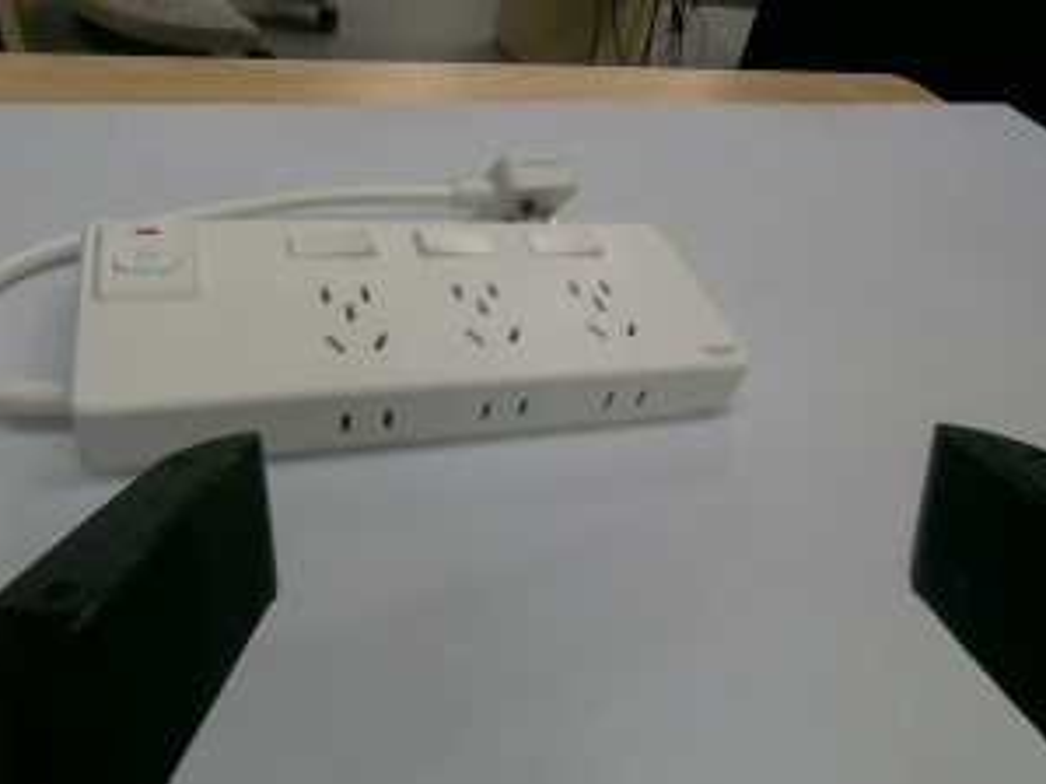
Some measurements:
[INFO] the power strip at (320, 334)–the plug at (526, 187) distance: 12.0 cm.
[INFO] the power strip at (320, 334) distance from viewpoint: 23.1 cm.
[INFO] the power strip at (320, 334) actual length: 21.0 cm.
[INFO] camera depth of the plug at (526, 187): 30.6 cm.
